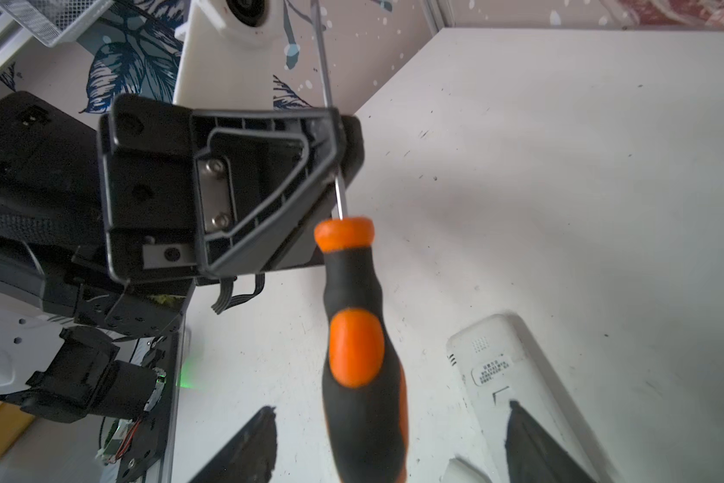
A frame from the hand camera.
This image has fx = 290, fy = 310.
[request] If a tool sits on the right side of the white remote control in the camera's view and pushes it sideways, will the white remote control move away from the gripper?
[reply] No.
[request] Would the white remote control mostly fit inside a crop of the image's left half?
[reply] No.
